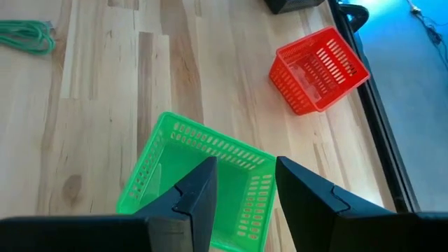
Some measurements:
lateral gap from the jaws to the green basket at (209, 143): Left: 1.3 inches
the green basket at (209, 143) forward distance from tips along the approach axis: 6.2 inches
